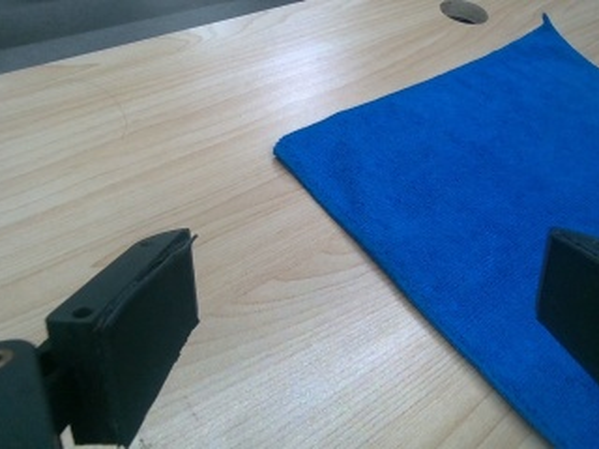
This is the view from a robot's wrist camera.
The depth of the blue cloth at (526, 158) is 10.6 inches.
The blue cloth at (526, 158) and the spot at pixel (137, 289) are 10.9 inches apart.
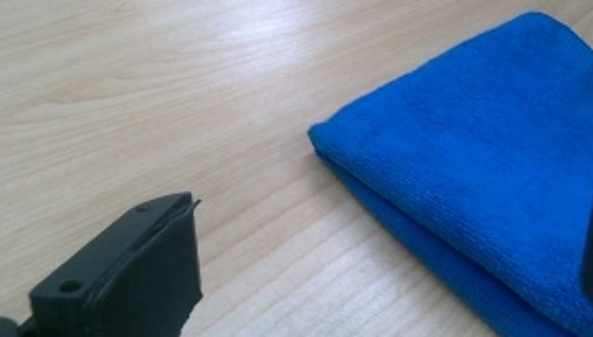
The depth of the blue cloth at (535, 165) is 7.1 inches.
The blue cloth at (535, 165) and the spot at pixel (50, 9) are 10.3 inches apart.
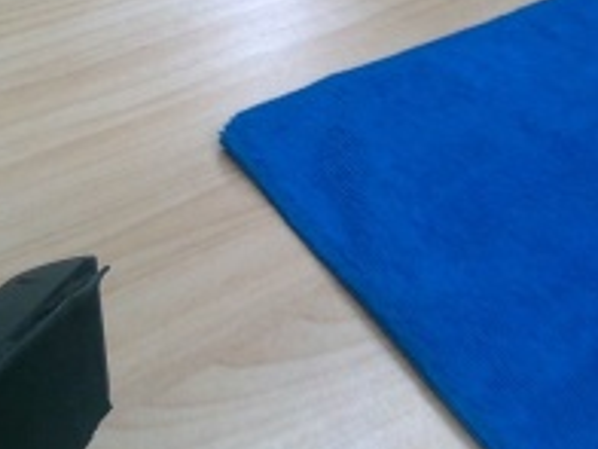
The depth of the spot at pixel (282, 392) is 7.5 inches.
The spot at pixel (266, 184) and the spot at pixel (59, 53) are 4.2 inches apart.
